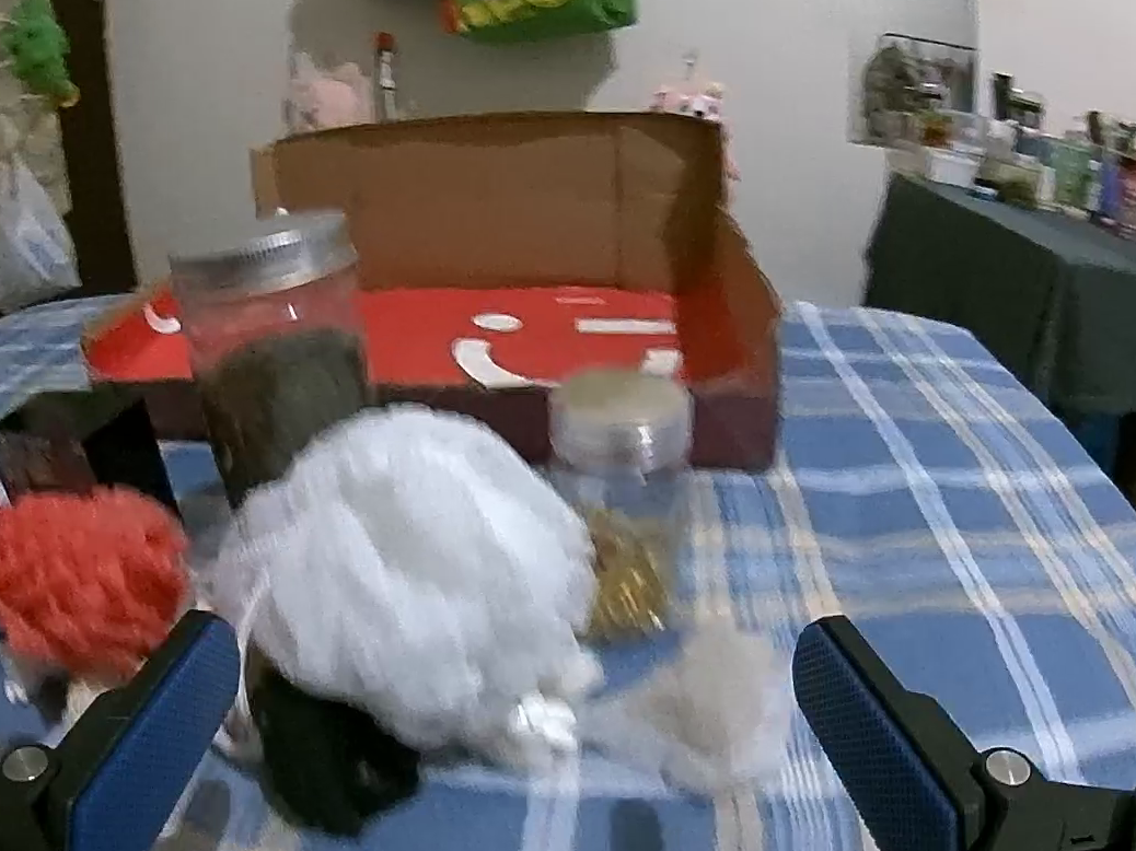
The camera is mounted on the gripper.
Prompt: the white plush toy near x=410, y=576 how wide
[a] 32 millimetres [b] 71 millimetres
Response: b

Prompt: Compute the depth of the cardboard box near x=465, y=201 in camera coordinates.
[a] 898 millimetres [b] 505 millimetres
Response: b

